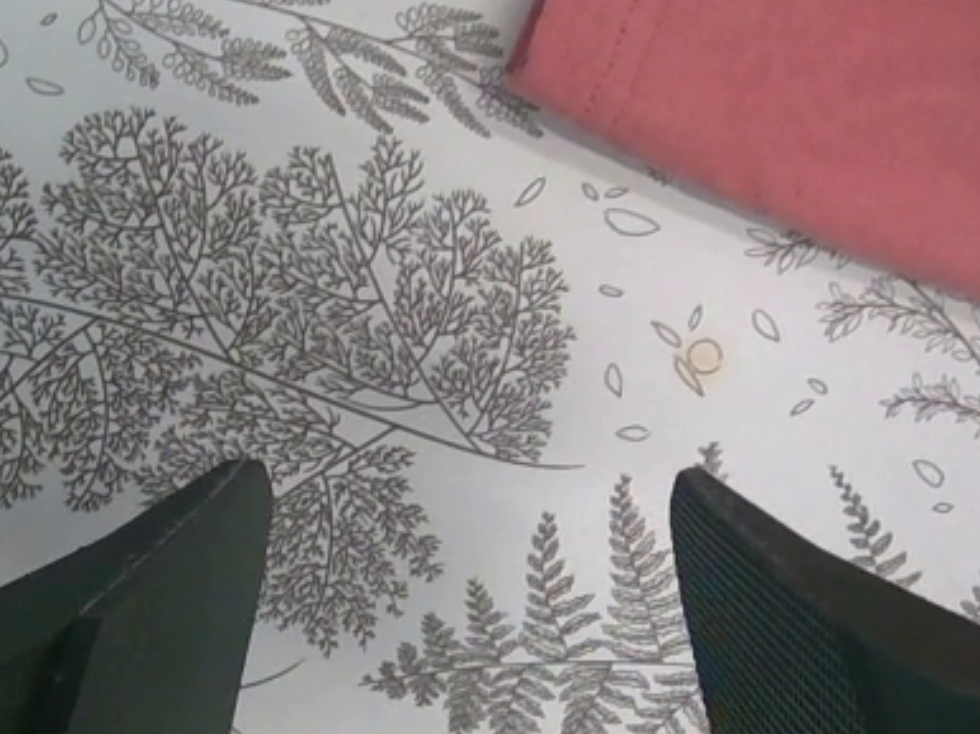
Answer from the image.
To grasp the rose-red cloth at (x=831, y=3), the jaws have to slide right.
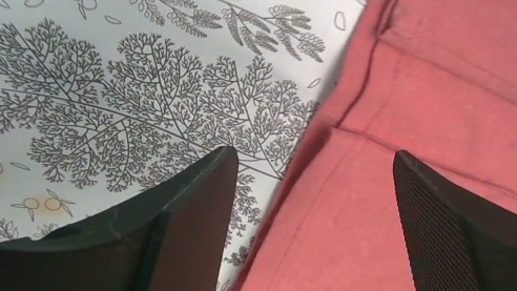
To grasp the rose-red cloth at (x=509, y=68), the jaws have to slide right.
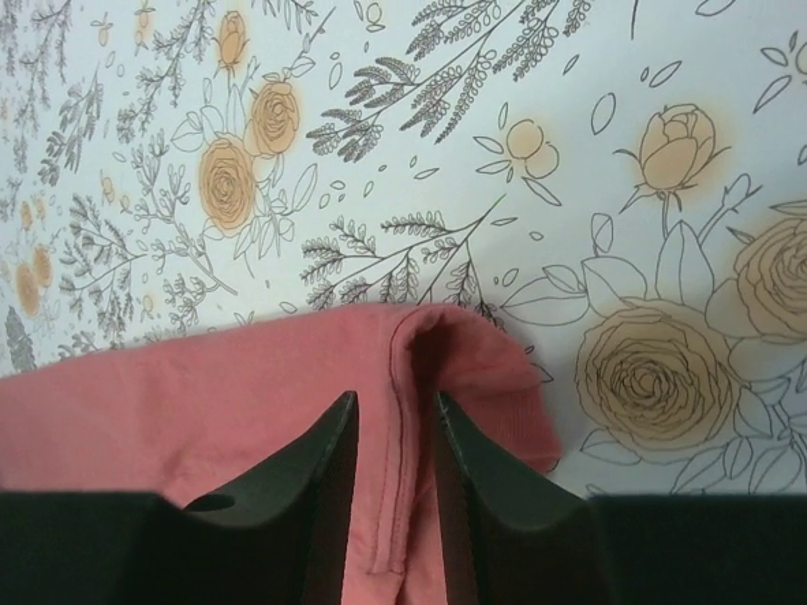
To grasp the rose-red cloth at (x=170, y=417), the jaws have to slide left.
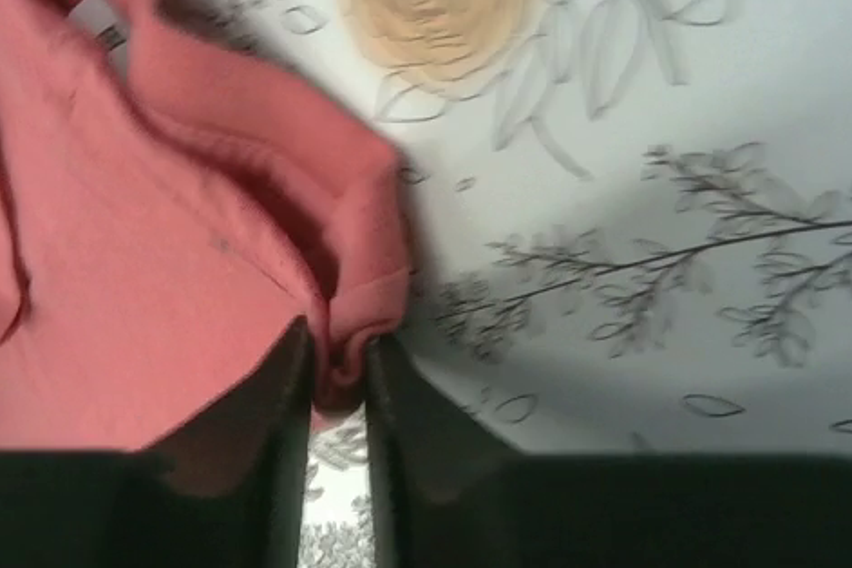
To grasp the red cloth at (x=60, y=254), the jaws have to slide left.
